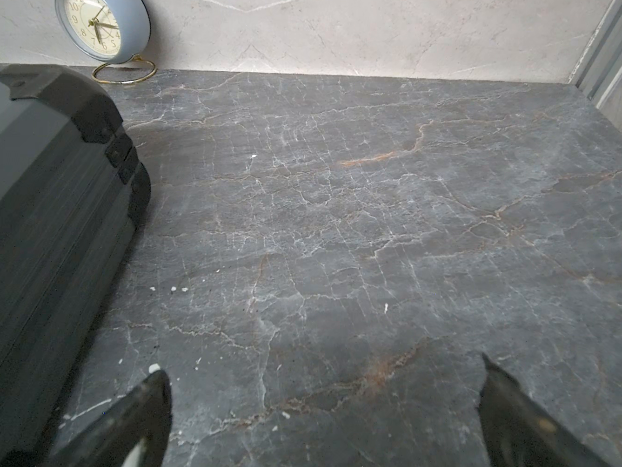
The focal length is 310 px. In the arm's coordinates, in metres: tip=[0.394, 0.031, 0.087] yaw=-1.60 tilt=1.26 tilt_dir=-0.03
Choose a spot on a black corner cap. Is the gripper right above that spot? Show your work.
Black corner cap: pixel (51, 84)
Going straight down, the gripper lands at: (330, 444)
Offset right in the image ≈ -0.152 m
Offset up in the image ≈ 0.128 m
Image right, in the arm's axes = (cos(yaw), sin(yaw)) = (cos(-1.60), sin(-1.60)) = (-0.029, -1.000)
Image up, in the arm's axes = (-sin(yaw), cos(yaw)) = (1.000, -0.029)
Move = offset right × image right + offset up × image up = -0.152 × (-0.029, -1.000) + 0.128 × (1.000, -0.029) = (0.132, 0.148) m
Target = tip + move = (0.394, 0.031) + (0.132, 0.148) = (0.526, 0.179) m
Length of the move = √(0.132² + 0.148²) = 0.198 m
Lined up (within 0.02 m)? 0.198 ≥ 0.02, so no
